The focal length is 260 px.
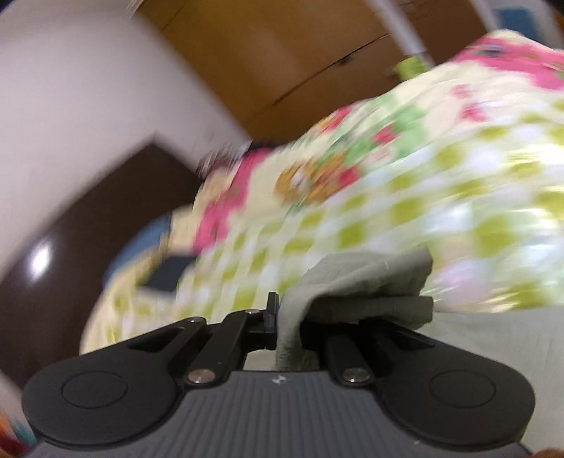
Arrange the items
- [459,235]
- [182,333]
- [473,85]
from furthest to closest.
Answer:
[473,85]
[459,235]
[182,333]

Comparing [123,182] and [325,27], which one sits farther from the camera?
[325,27]

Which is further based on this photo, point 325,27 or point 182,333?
point 325,27

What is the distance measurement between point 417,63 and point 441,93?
54.08 inches

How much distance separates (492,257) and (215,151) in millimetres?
2106

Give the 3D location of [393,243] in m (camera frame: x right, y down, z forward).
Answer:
(0.180, 0.011, 0.374)

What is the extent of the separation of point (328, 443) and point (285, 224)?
67.1 centimetres

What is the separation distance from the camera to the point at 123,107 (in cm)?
149.5

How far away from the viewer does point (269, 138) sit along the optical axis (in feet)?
7.632

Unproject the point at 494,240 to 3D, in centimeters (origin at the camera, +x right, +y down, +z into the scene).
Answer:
(27.1, 0.5, 24.3)

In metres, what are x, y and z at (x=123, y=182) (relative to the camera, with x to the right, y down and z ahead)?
(-0.839, -0.296, 1.249)

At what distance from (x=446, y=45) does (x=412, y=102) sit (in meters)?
2.029

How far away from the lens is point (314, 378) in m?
0.056

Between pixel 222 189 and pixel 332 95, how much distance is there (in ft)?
4.210

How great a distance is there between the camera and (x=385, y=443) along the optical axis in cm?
3.4

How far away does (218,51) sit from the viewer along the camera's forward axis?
186.2 cm

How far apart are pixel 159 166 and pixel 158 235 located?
623 mm

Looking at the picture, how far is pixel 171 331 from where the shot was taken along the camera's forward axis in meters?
0.078

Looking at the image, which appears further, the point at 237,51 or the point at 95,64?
the point at 237,51

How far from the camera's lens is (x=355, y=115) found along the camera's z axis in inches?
35.76

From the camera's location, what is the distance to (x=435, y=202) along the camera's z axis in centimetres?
36.8

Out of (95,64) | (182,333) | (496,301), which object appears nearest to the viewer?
(182,333)

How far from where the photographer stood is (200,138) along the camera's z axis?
197.7 centimetres
